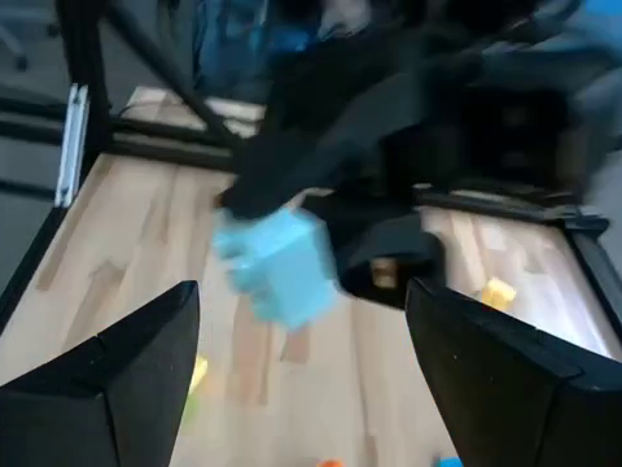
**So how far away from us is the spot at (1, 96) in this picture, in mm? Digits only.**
580

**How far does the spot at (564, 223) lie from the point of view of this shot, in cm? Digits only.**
69.8

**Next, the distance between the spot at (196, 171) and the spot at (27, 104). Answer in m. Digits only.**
0.275

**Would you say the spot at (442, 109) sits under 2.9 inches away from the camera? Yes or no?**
No

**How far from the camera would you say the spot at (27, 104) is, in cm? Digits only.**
58.9

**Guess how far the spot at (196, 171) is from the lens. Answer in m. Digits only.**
0.605

